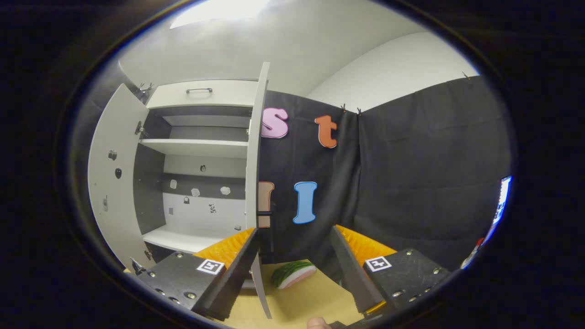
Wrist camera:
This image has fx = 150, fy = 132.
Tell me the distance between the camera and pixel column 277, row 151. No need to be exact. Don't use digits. eight hundred sixty-nine millimetres
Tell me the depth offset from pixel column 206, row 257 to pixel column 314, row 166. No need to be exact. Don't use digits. eight hundred seventy-two millimetres
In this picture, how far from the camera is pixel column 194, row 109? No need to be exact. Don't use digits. four hundred thirty millimetres
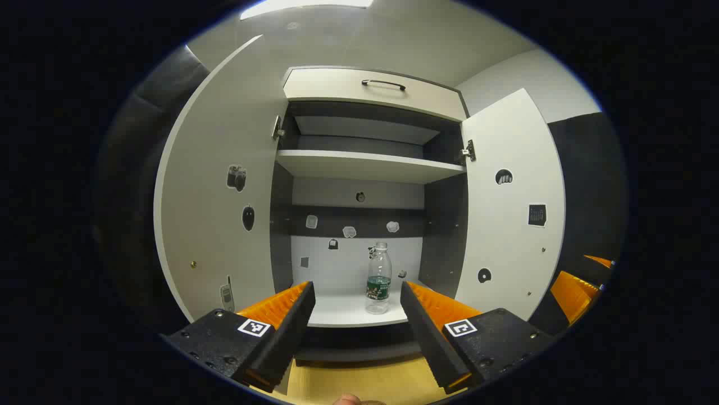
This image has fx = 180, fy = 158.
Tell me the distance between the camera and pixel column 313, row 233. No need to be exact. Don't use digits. five hundred eighty-eight millimetres
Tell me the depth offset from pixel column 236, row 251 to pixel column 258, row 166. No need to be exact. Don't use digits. sixty-seven millimetres
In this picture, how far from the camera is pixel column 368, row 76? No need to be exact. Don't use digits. three hundred sixty-six millimetres
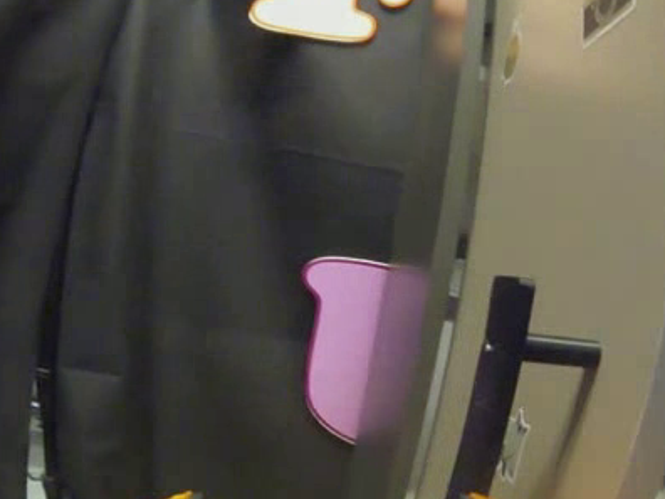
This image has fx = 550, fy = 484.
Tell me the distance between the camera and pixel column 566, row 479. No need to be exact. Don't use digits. one hundred forty-five millimetres
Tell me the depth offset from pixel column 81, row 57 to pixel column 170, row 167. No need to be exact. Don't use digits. one hundred twenty millimetres
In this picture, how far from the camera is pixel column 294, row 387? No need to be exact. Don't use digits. six hundred sixty-two millimetres
